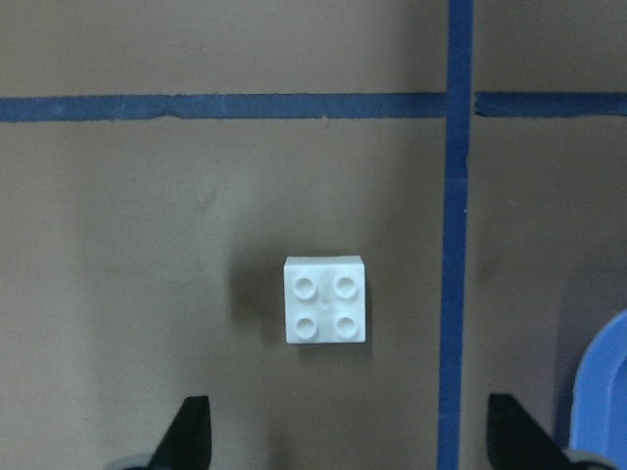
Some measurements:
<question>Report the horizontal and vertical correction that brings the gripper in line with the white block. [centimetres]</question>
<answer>To aim the arm at the white block, jog it 0.9 centimetres to the left and 3.6 centimetres up.</answer>
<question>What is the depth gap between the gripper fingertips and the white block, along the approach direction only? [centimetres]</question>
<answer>Depth-wise, along the approach, the white block lies in front of the fingers by 2.2 centimetres.</answer>
